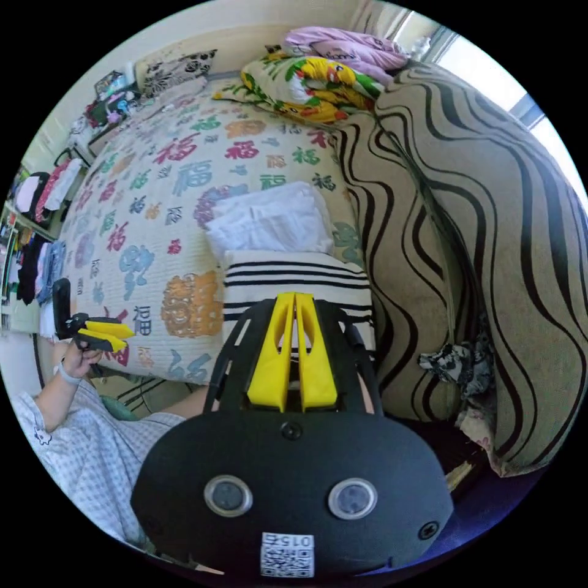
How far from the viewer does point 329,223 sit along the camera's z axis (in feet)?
0.805

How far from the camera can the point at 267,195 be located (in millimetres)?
235
